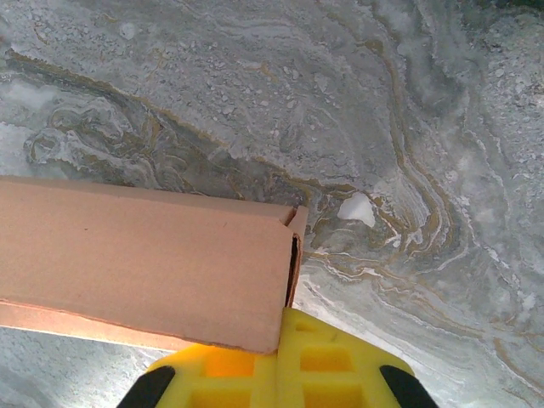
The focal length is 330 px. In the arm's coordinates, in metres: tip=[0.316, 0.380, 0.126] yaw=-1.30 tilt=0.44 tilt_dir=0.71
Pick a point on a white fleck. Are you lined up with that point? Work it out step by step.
White fleck: pixel (355, 207)
Going straight down, the gripper lands at: (311, 255)
Gap right in the image ≈ 0.026 m
Gap up in the image ≈ 0.029 m
Image right, in the arm's axes = (cos(yaw), sin(yaw)) = (cos(-1.30), sin(-1.30)) = (0.267, -0.964)
Image up, in the arm's axes = (-sin(yaw), cos(yaw)) = (0.964, 0.267)
Move = gap right * image right + gap up * image up = 0.026 * (0.267, -0.964) + 0.029 * (0.964, 0.267) = (0.035, -0.017) m
Goal = tip + move = (0.316, 0.380) + (0.035, -0.017) = (0.351, 0.363) m
Length of the move = sqrt(0.035^2 + (-0.017)^2) = 0.039 m
Lined up (within 0.02 m)? 0.039 >= 0.02, so no
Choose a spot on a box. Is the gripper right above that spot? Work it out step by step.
Box: pixel (127, 265)
Going straight down, the gripper lands at: (311, 255)
Gap right in the image ≈ -0.036 m
Gap up in the image ≈ 0.021 m, after correcting for the viewing angle (in raw pixels, the point is below the landing spot)
Image right, in the arm's axes = (cos(yaw), sin(yaw)) = (cos(-1.30), sin(-1.30)) = (0.267, -0.964)
Image up, in the arm's axes = (-sin(yaw), cos(yaw)) = (0.964, 0.267)
Move = gap right * image right + gap up * image up = -0.036 * (0.267, -0.964) + 0.021 * (0.964, 0.267) = (0.011, 0.040) m
Goal = tip + move = (0.316, 0.380) + (0.011, 0.040) = (0.327, 0.420) m
Length of the move = sqrt(0.011^2 + 0.040^2) = 0.041 m
Lined up (within 0.02 m)? 0.041 >= 0.02, so no
